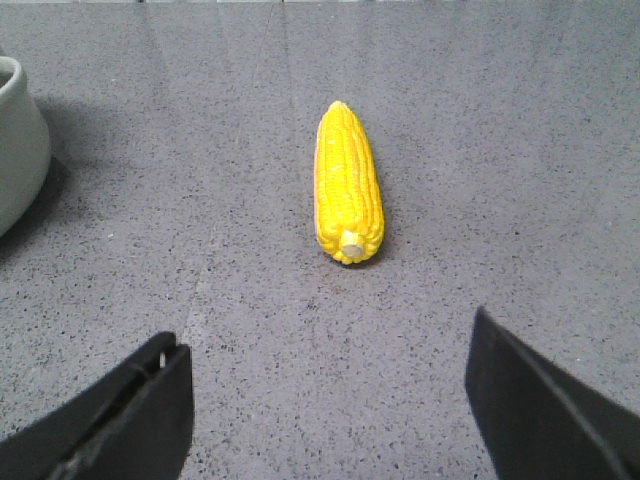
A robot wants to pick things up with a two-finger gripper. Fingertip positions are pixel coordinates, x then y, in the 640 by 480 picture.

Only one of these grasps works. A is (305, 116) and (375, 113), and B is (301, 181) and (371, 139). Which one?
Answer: B

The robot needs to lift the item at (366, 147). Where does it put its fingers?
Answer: [[303, 179], [385, 177]]

